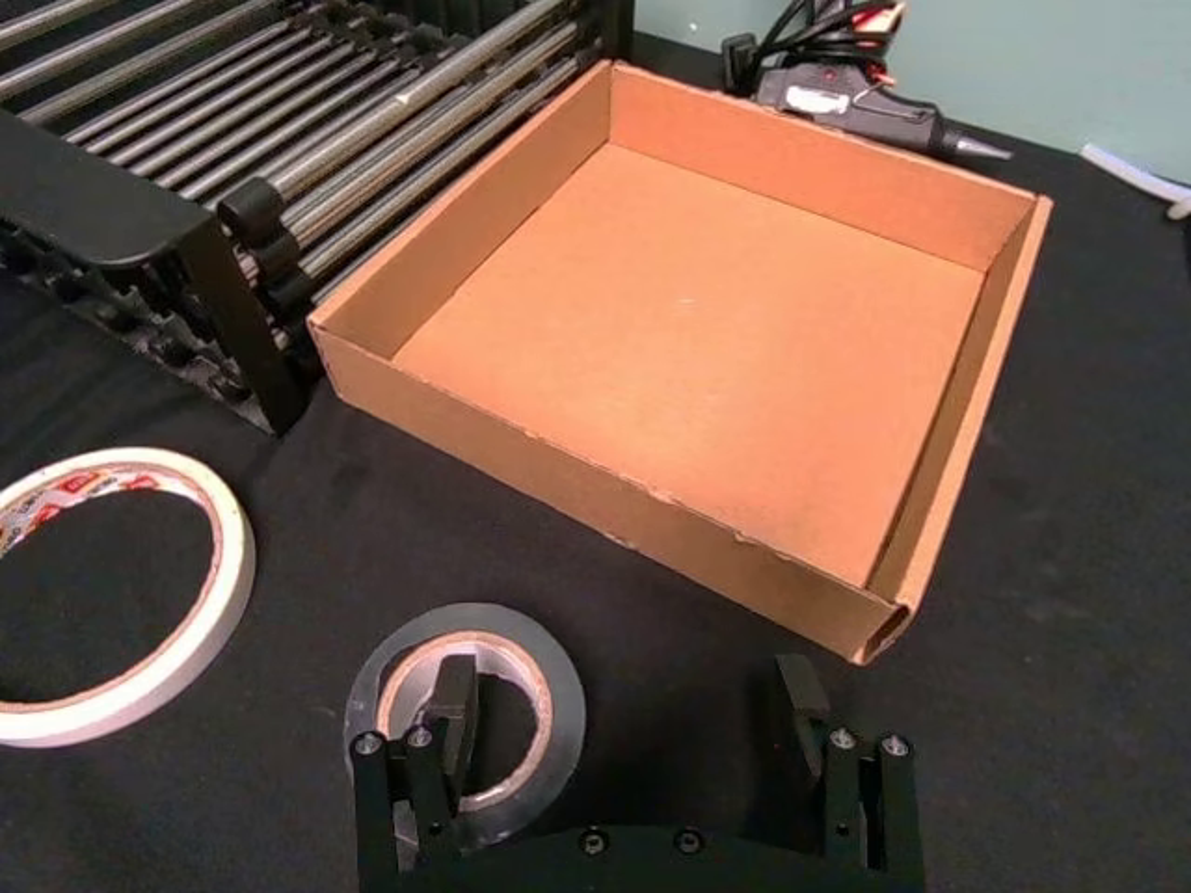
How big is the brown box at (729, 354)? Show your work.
Physical span: about 20.1 cm
Edge pixels: (394, 240), (975, 438)
Span in pixels = sqrt((975 - 394)^2 + (438 - 240)^2) = 614 px
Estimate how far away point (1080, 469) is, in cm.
25.4
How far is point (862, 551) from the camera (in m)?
0.233
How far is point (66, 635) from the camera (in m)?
0.214
